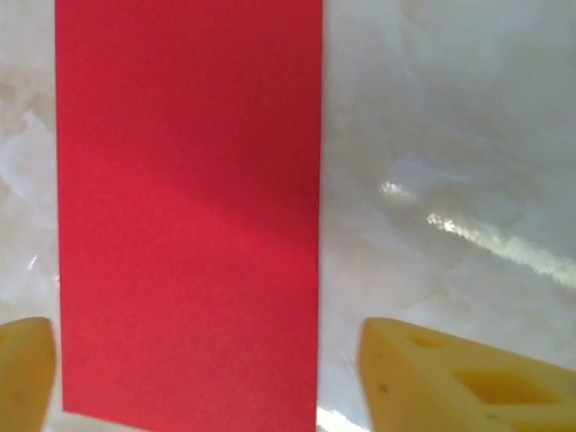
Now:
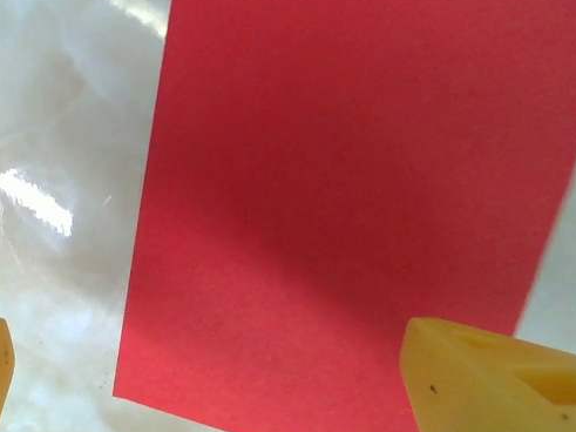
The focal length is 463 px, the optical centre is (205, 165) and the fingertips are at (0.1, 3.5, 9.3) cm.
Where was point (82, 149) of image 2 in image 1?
[15, 231]
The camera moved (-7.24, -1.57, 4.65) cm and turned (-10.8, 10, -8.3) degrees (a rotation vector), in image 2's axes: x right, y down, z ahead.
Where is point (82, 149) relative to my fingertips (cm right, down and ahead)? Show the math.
In image 1: (15, 231)
Lens distortion: small
Without the rotation = (15, 231) rotated by (10.8, -10, 8.3) degrees = (-89, 109)
Parallax in x = -89 - 82 = -171 px
Pixels from centre = -89 - 205 = -294 px
Depth = (focal length * move right - pixels from centre * move ahead) / parallax = (463 * (-7.24) - (-294) * 4.65) / (-171) = (-3352.12 - (-1367.1)) / (-171) = -1985.02 / (-171) = 11.6 cm
Right of the camera = (x - centre x) * depth / focal length = (82 - 205) * 11.6 / 463 = -3.1 cm
Down from the camera = (y - centre y) * depth / focal length = (149 - 165) * 11.6 / 463 = -0.4 cm
From the fingertips = (right, down, depth) - fingertips = (-3.1, -0.4, 11.6) - (0.1, 3.5, 9.3) = (-3.2, -3.9, 2.3) cm
Would closing now pinch that exact spot? no
